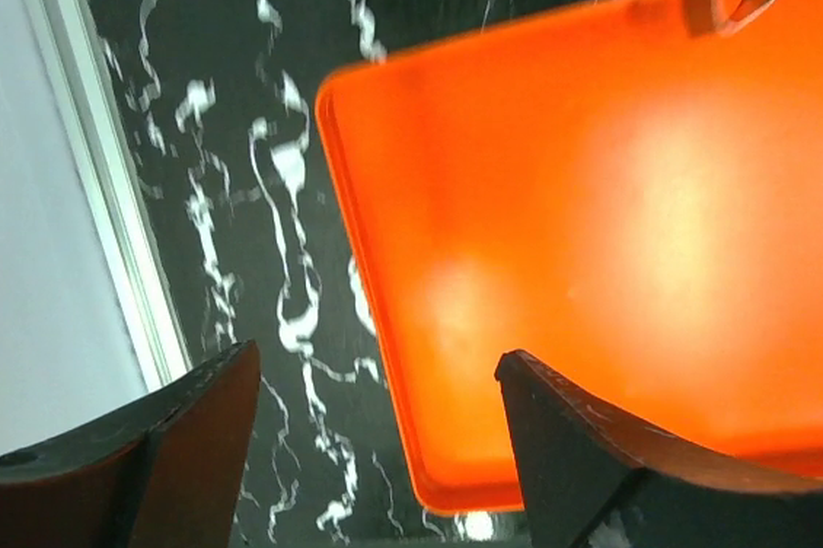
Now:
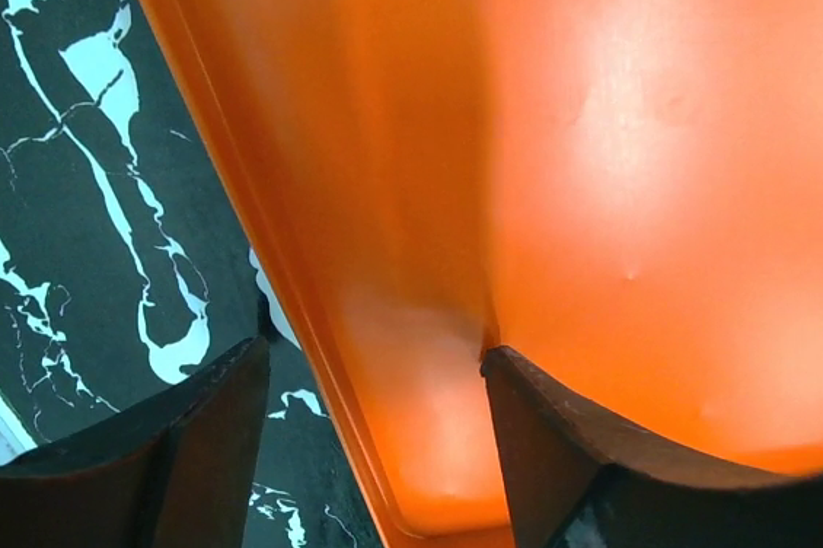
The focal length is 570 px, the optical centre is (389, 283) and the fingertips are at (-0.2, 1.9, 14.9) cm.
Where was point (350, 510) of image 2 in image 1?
[392, 460]
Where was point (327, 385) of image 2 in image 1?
[387, 361]
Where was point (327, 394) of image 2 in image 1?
[387, 367]
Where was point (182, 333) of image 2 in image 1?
[302, 314]
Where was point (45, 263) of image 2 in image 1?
[235, 265]
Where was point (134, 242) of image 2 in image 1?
[286, 256]
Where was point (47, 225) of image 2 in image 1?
[242, 244]
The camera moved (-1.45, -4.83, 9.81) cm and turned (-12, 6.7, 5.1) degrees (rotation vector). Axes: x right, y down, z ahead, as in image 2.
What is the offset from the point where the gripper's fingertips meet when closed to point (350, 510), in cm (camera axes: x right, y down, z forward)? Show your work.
Match in image 1: (392, 460)
Lens distortion: small
With the camera's turn undone = (392, 460) rotated by (12, -6.7, -5.1) degrees = (336, 338)
Parallax in y = 338 - 510 = -172 px
Pixels from centre = 338 - 283 = 55 px
Depth = (focal length * move down - pixels from centre * move ahead) / parallax = (570 * (-4.83) - 55 * 9.81) / (-172) = (-2753.1 - 539.55) / (-172) = -3292.65 / (-172) = 19.1 cm
Right of the camera = (x - centre x) * depth / focal length = (350 - 389) * 19.1 / 570 = -1.3 cm
Down from the camera = (y - centre y) * depth / focal length = (510 - 283) * 19.1 / 570 = 7.6 cm
Offset = (right, down, depth) - fingertips = (-1.3, 7.6, 19.1) - (-0.2, 1.9, 14.9) = (-1.1, 5.7, 4.2) cm
Would closing now pinch that exact spot? no
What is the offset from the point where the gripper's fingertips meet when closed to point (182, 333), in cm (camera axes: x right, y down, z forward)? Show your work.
Match in image 1: (302, 314)
Lens distortion: small
With the camera's turn undone = (302, 314) rotated by (12, -6.7, -5.1) degrees = (229, 204)
Parallax in y = 204 - 333 = -129 px
Pixels from centre = 204 - 283 = -79 px
Depth = (focal length * move down - pixels from centre * move ahead) / parallax = (570 * (-4.83) - (-79) * 9.81) / (-129) = (-2753.1 - (-774.99)) / (-129) = -1978.11 / (-129) = 15.3 cm
Right of the camera = (x - centre x) * depth / focal length = (182 - 389) * 15.3 / 570 = -5.6 cm
Down from the camera = (y - centre y) * depth / focal length = (333 - 283) * 15.3 / 570 = 1.3 cm
Offset = (right, down, depth) - fingertips = (-5.6, 1.3, 15.3) - (-0.2, 1.9, 14.9) = (-5.4, -0.6, 0.4) cm
Would closing now pinch that exact spot? no
